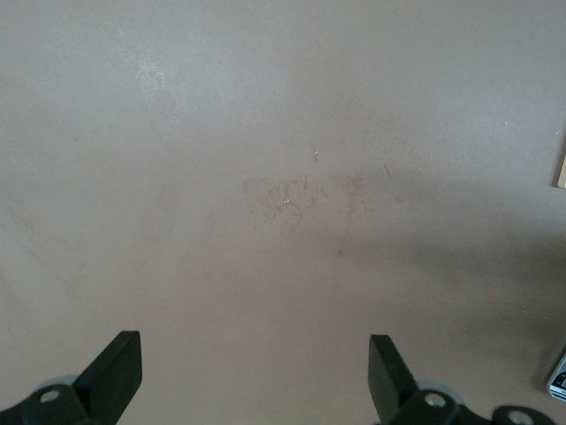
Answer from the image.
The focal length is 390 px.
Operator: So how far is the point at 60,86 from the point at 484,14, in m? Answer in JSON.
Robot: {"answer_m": 0.600}
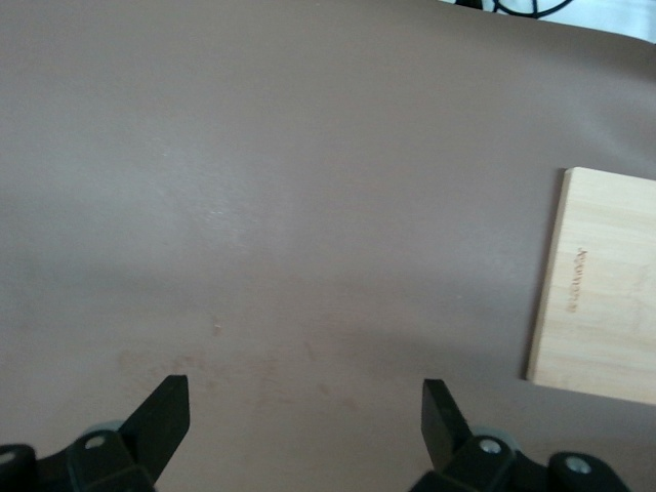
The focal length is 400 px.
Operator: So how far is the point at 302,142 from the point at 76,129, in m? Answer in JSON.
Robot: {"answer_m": 0.247}
